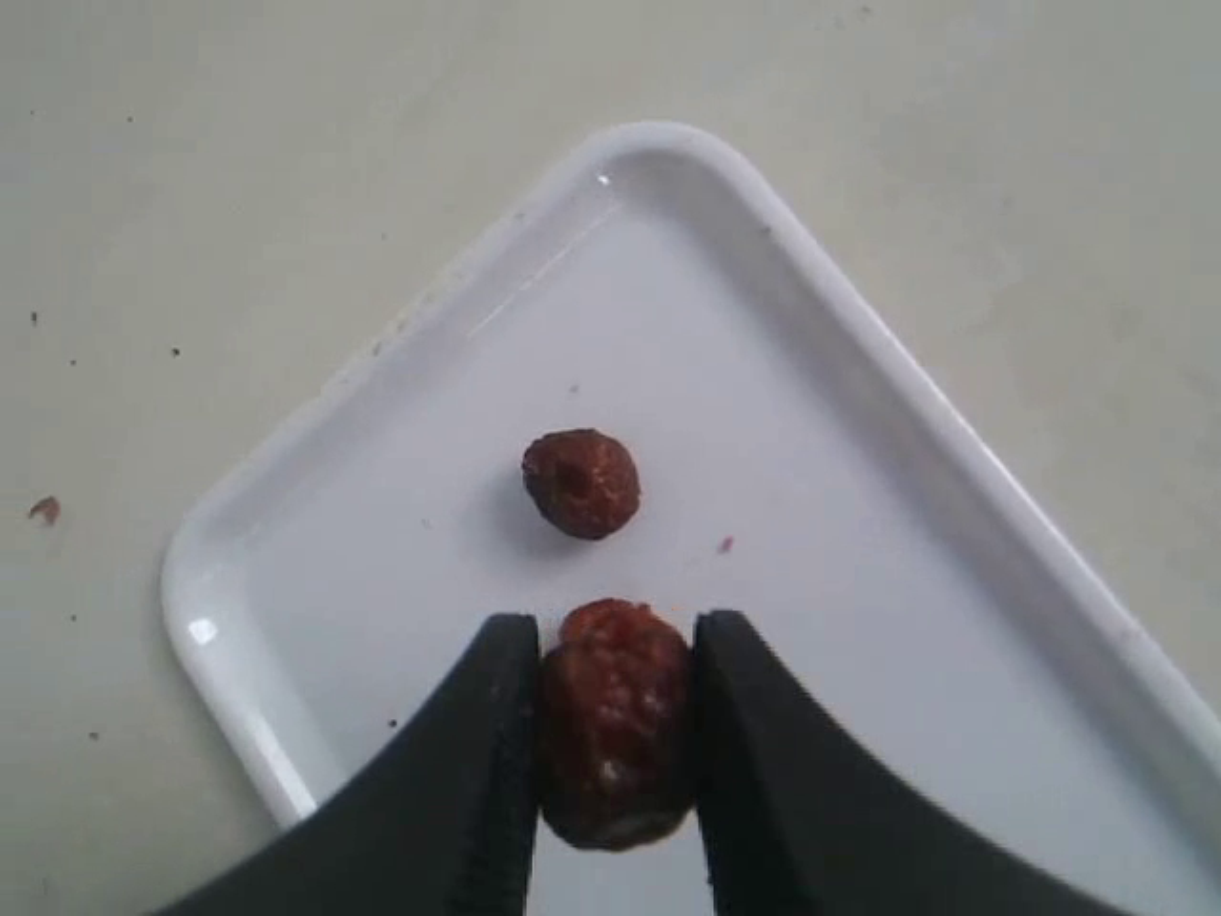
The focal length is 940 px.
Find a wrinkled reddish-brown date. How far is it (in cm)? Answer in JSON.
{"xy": [617, 676], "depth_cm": 10.4}
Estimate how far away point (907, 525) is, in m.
0.199
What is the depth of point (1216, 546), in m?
0.182
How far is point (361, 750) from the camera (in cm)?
24.7
